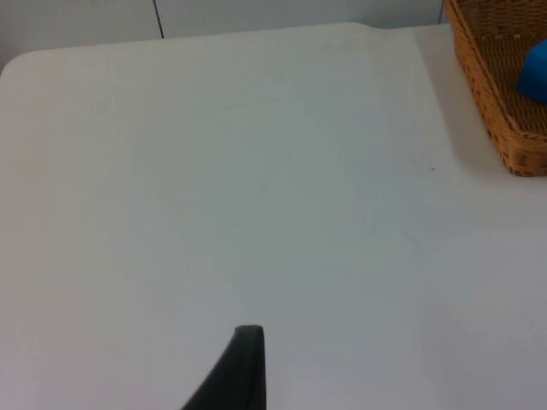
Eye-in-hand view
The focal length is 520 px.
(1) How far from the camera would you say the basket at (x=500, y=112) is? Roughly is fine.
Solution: Depth: 51 centimeters.
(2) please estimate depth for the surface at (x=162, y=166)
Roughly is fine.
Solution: Close to 58 centimeters.
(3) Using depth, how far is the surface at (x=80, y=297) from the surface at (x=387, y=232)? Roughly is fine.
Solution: Close to 29 centimeters.
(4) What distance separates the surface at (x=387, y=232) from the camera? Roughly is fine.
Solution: It's 50 centimeters away.
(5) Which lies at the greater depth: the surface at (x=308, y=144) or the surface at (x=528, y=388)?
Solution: It would be the surface at (x=308, y=144).
